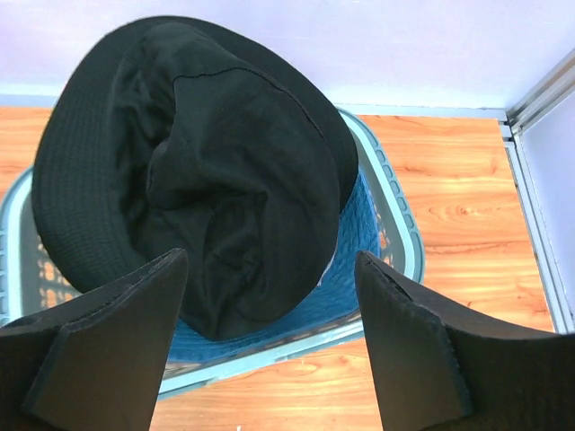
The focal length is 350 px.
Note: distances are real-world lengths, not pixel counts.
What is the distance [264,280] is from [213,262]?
0.061 meters

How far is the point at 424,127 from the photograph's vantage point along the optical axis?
0.512 m

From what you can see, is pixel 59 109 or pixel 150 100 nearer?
pixel 150 100

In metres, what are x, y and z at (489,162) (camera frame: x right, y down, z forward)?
(0.294, -0.074, 0.498)

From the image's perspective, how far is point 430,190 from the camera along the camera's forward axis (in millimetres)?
476

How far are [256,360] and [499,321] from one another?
0.613ft

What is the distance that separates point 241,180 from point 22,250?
0.181m

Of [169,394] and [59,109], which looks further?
[59,109]

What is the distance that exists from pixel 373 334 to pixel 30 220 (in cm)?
26.4

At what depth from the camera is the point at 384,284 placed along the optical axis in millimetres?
106

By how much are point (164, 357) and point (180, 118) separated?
11.0cm

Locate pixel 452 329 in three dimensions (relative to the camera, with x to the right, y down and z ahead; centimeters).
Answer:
(3.2, 2.2, 6.6)

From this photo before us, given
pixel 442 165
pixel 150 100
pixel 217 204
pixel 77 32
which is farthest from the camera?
pixel 442 165

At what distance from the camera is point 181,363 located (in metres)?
0.248

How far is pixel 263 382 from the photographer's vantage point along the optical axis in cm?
37.9

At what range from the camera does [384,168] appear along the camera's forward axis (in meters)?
0.289

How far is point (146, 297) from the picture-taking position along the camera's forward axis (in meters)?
0.106

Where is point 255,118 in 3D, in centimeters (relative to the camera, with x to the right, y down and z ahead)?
(-1.5, -4.8, 17.9)

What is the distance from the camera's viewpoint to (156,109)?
21.2 centimetres

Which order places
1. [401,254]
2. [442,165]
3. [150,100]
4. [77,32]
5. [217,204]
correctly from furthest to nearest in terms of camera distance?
[442,165] > [77,32] > [401,254] > [217,204] > [150,100]

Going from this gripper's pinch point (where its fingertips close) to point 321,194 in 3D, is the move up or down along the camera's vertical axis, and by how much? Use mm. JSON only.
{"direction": "up", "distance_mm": 30}

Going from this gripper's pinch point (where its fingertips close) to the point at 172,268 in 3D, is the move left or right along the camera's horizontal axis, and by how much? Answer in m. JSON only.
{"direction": "left", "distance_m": 0.036}

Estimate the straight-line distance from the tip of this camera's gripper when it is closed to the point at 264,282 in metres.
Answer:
0.065

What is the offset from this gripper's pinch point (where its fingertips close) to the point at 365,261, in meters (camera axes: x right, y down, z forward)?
(0.037, -0.001, -0.016)

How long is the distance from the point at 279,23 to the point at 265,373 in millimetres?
399

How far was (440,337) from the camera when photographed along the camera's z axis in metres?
0.069

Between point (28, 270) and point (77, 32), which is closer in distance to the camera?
point (28, 270)
